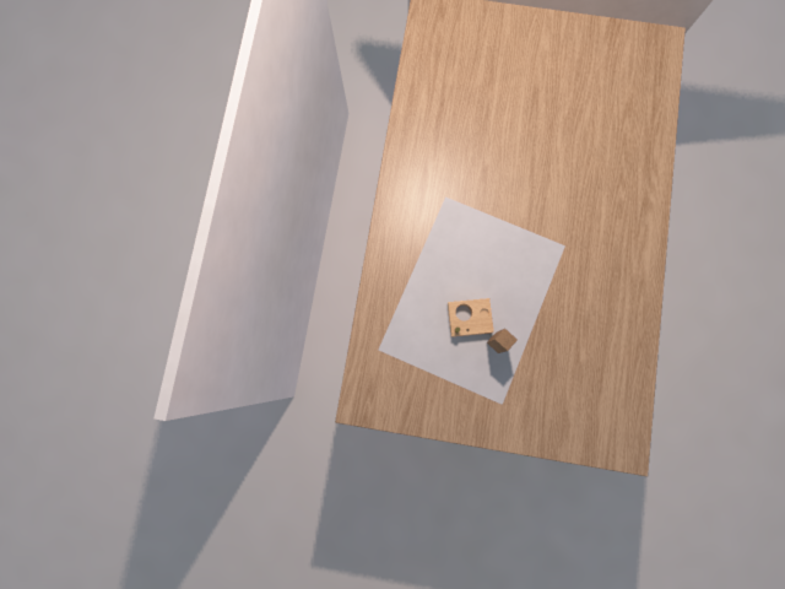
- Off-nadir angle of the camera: 9 degrees
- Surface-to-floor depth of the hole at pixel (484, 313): 0.6 cm
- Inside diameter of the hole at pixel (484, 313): 2.2 cm
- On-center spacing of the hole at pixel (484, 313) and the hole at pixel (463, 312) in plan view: 4.6 cm
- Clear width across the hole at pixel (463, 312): 3.9 cm
